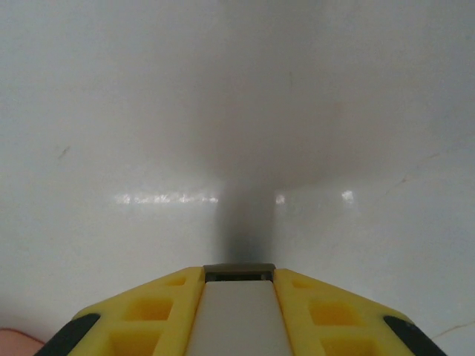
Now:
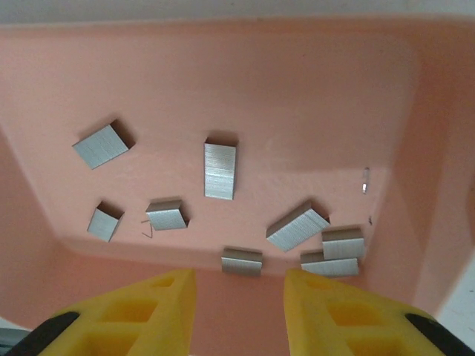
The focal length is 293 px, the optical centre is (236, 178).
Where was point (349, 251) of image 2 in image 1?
out of view
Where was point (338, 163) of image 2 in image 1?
out of view
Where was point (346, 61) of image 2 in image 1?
out of view
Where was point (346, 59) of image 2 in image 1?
out of view
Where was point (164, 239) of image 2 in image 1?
out of view
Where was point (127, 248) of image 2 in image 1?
out of view
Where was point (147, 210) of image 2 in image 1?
out of view
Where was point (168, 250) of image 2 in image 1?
out of view
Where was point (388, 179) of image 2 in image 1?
out of view
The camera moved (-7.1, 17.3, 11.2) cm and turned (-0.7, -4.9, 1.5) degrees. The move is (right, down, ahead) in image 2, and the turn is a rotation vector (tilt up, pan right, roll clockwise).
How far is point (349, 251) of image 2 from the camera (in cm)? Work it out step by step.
Match in image 1: out of view, so can't triangulate
Depth ≈ 12.8 cm
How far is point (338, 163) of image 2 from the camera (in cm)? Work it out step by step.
Match in image 1: out of view, so can't triangulate
Depth ≈ 10.9 cm
